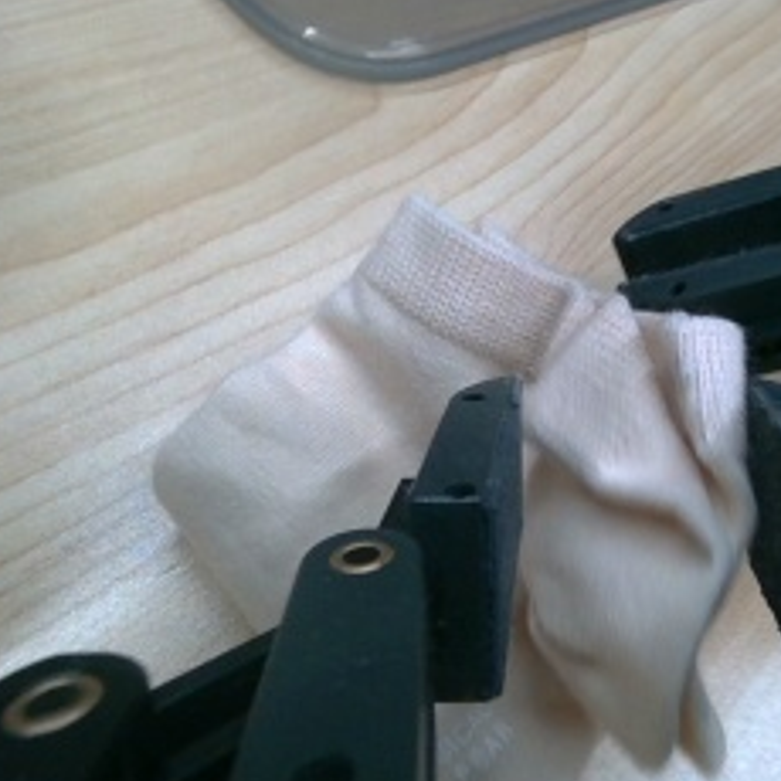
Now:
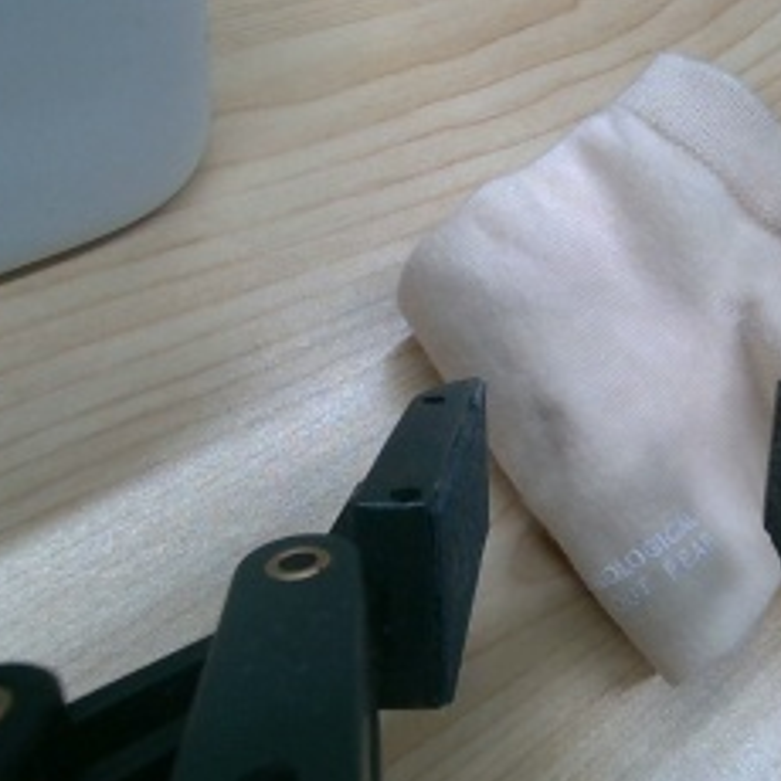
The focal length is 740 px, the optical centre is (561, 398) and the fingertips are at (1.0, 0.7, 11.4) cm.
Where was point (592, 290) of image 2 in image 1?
[358, 475]
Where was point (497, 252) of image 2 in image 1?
[249, 448]
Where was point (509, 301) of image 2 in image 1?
[266, 500]
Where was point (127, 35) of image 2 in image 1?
out of view
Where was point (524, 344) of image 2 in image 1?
[288, 545]
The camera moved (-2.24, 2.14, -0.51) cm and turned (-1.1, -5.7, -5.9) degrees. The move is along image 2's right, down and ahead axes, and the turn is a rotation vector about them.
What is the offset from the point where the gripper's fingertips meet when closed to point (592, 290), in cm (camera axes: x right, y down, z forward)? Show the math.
Match in image 1: (358, 475)
Lens distortion: small
With the camera's turn undone = (358, 475) rotated by (1.1, 5.7, 5.9) degrees = (430, 442)
Shift in x = 430 - 592 = -162 px
Pixels from centre = 430 - 561 = -131 px
Depth = (focal length * move right - pixels from centre * move ahead) / shift = (740 * (-2.24) - (-131) * (-0.51)) / (-162) = (-1657.6 - 66.81) / (-162) = -1724.41 / (-162) = 10.6 cm
Right of the camera = (x - centre x) * depth / focal length = (592 - 561) * 10.6 / 740 = 0.4 cm
Down from the camera = (y - centre y) * depth / focal length = (290 - 398) * 10.6 / 740 = -1.5 cm
From the fingertips = (right, down, depth) - fingertips = (0.4, -1.5, 10.6) - (1.0, 0.7, 11.4) = (-0.6, -2.2, -0.8) cm
Between the fingers? no
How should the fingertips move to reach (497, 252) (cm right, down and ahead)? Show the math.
Match in image 1: (249, 448)
Lens distortion: small
With the camera's turn undone = (249, 448) rotated by (1.1, 5.7, 5.9) degrees = (330, 405)
Shift in x = 330 - 497 = -167 px
Pixels from centre = 330 - 561 = -231 px
Depth = (focal length * move right - pixels from centre * move ahead) / shift = (740 * (-2.24) - (-231) * (-0.51)) / (-167) = (-1657.6 - 117.81) / (-167) = -1775.41 / (-167) = 10.6 cm
Right of the camera = (x - centre x) * depth / focal length = (497 - 561) * 10.6 / 740 = -0.9 cm
Down from the camera = (y - centre y) * depth / focal length = (252 - 398) * 10.6 / 740 = -2.1 cm
From the fingertips = (right, down, depth) - fingertips = (-0.9, -2.1, 10.6) - (1.0, 0.7, 11.4) = (-1.9, -2.8, -0.8) cm
Between the fingers? no
